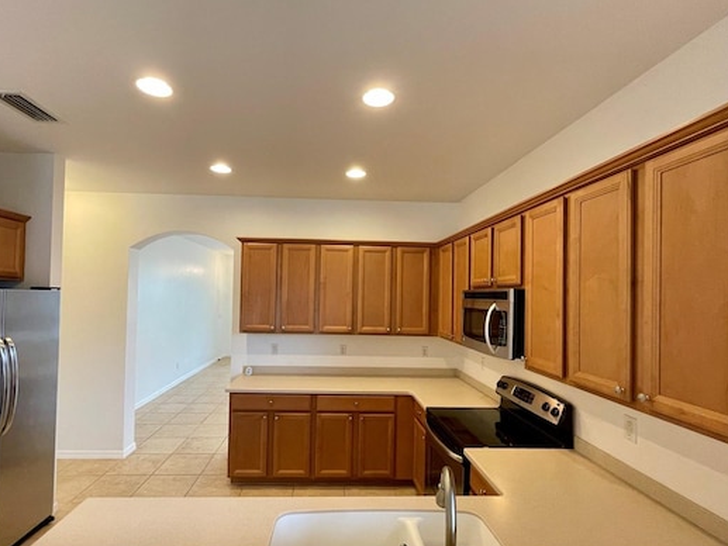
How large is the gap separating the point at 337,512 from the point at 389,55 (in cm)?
185

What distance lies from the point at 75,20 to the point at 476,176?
9.44 ft

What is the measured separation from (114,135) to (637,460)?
345 cm

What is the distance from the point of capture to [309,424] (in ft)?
11.4

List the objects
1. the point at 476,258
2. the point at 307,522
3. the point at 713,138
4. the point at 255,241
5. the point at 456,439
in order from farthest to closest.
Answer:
the point at 255,241 → the point at 476,258 → the point at 456,439 → the point at 307,522 → the point at 713,138

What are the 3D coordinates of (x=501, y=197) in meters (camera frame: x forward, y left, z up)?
(3.39, -1.13, 0.61)

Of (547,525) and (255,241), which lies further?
(255,241)

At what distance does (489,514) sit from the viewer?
152 cm

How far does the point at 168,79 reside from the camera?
188 centimetres

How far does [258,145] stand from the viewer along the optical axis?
2.73 meters

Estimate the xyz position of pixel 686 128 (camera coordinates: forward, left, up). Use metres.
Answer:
(1.27, -0.96, 0.43)

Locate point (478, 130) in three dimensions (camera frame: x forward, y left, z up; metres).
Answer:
(2.50, -0.68, 0.86)

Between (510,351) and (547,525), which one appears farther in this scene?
(510,351)

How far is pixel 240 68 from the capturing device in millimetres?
1791

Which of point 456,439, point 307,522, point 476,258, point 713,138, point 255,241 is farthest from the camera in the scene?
point 255,241

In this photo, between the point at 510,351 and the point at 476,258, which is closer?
the point at 510,351

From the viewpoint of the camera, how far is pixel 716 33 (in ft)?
5.14

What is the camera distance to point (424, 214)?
14.5 ft

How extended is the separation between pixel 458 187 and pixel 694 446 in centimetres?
274

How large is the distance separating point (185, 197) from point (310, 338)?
1980 mm

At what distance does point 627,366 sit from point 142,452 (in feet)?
14.6

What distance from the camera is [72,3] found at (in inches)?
54.3

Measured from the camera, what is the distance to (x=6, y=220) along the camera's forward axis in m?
2.68
